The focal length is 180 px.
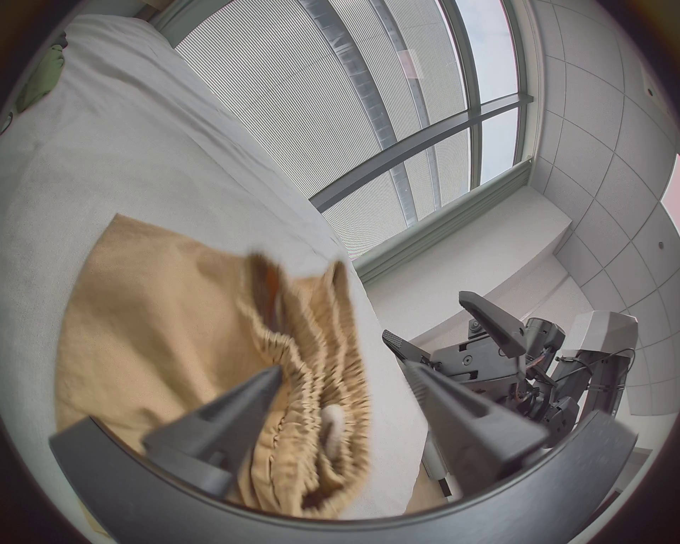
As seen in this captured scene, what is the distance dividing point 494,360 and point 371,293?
1908 mm

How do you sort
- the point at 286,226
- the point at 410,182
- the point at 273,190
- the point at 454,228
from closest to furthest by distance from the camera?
1. the point at 286,226
2. the point at 273,190
3. the point at 410,182
4. the point at 454,228

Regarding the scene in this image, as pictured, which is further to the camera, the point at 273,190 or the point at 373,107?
the point at 373,107

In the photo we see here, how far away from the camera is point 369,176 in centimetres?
123.2

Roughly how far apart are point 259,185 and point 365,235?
1287 millimetres

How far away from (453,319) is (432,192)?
131.8cm

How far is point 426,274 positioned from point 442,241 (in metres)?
0.440

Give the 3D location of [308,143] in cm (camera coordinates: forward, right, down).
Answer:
(103.2, -20.1, -83.3)

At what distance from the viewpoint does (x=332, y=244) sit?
1.010 meters

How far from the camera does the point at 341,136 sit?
3.476ft

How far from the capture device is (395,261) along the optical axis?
1.906m

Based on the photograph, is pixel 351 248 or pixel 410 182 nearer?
pixel 410 182

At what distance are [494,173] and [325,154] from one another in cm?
197.5

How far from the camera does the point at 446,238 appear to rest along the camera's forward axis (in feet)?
6.251

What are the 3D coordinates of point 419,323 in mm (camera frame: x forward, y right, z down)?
(1741, 809, 518)

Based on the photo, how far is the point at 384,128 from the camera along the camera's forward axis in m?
1.085

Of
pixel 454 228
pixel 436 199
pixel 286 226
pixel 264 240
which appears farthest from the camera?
pixel 454 228

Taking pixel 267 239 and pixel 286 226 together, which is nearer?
pixel 267 239

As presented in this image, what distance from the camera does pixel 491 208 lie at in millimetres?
1793

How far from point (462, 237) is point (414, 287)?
0.821 meters

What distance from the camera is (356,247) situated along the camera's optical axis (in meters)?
1.753

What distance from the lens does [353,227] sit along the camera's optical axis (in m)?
1.576

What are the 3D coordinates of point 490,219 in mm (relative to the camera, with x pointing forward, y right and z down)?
(1759, 1788, -639)
